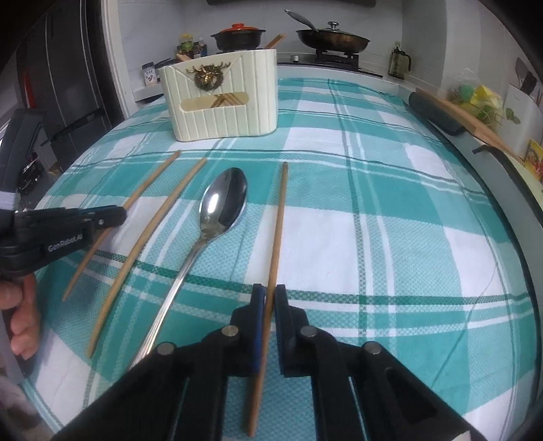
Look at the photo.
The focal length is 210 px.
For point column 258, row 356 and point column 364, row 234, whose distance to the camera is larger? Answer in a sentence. I think point column 364, row 234.
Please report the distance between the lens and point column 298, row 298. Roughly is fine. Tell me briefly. Somewhere near 0.12 m.
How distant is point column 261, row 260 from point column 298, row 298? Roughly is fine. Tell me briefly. approx 0.04 m
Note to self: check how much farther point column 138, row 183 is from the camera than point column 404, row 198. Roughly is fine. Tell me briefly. Roughly 0.04 m.
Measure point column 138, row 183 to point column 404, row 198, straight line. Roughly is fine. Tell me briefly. roughly 0.30 m
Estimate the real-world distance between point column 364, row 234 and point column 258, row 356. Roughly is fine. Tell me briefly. Somewhere around 0.12 m.
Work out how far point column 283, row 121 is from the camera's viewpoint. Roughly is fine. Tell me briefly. 0.30 m or so.
